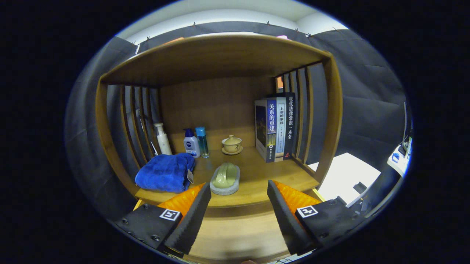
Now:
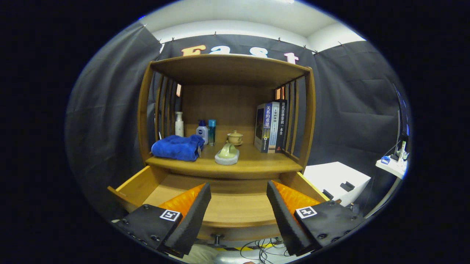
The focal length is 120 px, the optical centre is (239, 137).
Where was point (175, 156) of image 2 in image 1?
[163, 189]
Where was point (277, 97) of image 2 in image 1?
[279, 88]
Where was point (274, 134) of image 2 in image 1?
[281, 139]
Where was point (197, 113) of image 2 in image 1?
[182, 119]
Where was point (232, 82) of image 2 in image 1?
[218, 74]
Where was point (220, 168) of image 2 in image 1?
[219, 200]
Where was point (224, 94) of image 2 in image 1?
[210, 90]
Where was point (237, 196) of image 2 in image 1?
[245, 221]
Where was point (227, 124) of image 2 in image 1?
[219, 128]
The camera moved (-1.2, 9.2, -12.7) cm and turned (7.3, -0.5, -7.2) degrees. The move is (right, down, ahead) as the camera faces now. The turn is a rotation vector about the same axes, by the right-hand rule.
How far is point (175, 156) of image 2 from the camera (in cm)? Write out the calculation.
Same point in image 1: (163, 189)
Lens distortion: too large to triangulate
Depth ≈ 35.6 cm
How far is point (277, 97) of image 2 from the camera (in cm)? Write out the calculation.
Same point in image 1: (279, 88)
Lens distortion: too large to triangulate
Depth ≈ 62.0 cm
